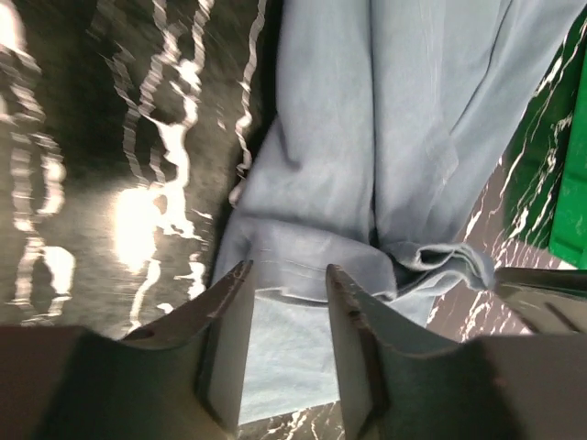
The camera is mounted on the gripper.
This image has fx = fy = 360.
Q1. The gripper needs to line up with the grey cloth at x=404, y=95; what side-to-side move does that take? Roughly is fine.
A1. 68 millimeters to the right

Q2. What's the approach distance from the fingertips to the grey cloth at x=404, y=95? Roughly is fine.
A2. around 119 millimeters

